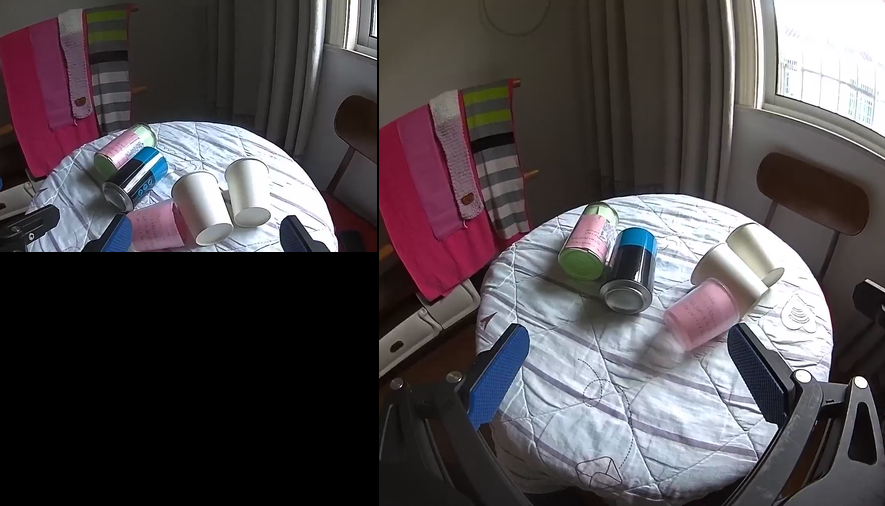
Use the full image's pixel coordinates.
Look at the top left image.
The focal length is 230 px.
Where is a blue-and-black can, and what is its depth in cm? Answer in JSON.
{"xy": [136, 177], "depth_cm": 34.4}
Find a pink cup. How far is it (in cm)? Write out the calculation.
Location: (156, 227)
Edges: (148, 206), (162, 249)
Apparent span = sqrt((162 - 148)**2 + (249 - 206)**2) = 45 px
Real span ~ 5.7 cm
Depth = focal length * real span / apparent span = 230 * 5.7 / 45 = 29.1 cm
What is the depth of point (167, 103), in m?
1.504
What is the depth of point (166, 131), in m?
0.566
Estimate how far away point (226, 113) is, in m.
1.322
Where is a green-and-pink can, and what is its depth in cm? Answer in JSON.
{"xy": [125, 151], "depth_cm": 40.5}
